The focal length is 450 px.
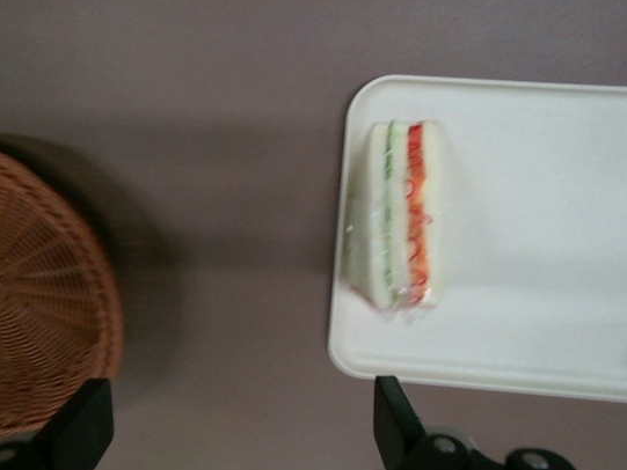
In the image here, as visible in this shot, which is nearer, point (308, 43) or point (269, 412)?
point (308, 43)

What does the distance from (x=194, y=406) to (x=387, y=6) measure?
1.344ft

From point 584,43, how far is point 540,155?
82 millimetres

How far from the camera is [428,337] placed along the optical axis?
1.350 feet

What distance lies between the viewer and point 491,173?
14.14 inches

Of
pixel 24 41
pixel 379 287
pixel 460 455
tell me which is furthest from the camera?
pixel 24 41

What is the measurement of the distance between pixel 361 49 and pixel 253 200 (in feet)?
0.483

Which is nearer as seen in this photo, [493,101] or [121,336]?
[493,101]

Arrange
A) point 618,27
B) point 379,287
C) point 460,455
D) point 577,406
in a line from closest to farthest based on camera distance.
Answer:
point 460,455 → point 379,287 → point 618,27 → point 577,406

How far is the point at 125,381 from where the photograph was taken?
0.454 meters

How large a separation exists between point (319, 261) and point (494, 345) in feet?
0.579

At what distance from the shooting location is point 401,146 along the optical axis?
13.54 inches

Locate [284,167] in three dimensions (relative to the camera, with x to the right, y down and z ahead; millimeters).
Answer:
(-24, -56, 370)

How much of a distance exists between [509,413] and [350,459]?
165 millimetres

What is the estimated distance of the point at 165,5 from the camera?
333 millimetres

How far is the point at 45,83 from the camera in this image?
358mm

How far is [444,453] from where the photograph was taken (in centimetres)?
10.3

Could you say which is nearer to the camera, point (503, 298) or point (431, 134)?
point (431, 134)

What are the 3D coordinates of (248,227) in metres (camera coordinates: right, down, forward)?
(-0.057, -0.007, 0.390)

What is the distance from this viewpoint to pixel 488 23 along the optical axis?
325 mm

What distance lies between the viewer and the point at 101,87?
1.168 ft

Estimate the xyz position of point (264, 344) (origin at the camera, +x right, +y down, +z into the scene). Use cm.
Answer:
(-4.7, 10.5, 42.9)

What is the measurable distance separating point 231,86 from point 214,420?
33.3 cm
